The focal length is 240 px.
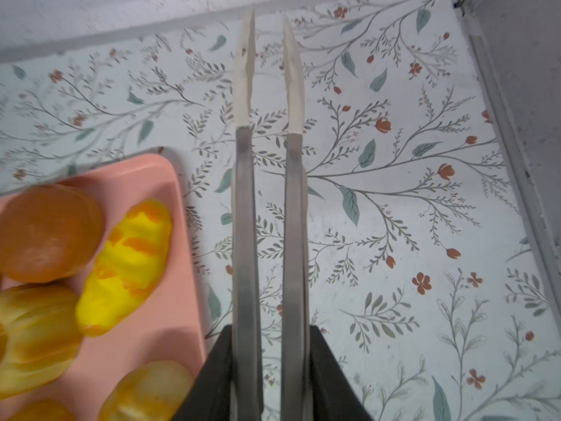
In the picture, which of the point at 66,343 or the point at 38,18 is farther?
the point at 38,18

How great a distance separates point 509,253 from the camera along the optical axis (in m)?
0.222

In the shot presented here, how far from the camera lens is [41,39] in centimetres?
31.3

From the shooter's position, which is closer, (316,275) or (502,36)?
(316,275)

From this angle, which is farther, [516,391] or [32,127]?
[32,127]

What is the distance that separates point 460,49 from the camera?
0.260m

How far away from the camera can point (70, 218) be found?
0.213 meters

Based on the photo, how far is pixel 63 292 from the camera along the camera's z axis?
8.90 inches

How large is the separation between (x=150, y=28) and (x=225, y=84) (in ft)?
0.468

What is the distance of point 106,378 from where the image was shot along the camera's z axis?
8.67 inches

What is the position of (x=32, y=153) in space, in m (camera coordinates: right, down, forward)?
(-0.301, -0.064, 0.273)

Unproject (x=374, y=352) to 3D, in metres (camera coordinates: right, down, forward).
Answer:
(0.083, 0.117, 0.214)

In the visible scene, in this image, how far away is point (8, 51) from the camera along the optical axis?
31.3cm

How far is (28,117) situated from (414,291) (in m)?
0.479

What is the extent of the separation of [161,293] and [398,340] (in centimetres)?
22.4

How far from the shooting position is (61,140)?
0.274 metres

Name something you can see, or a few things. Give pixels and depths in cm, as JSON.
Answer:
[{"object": "pink tray", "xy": [160, 178], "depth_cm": 25.1}]

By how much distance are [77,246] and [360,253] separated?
0.881 ft
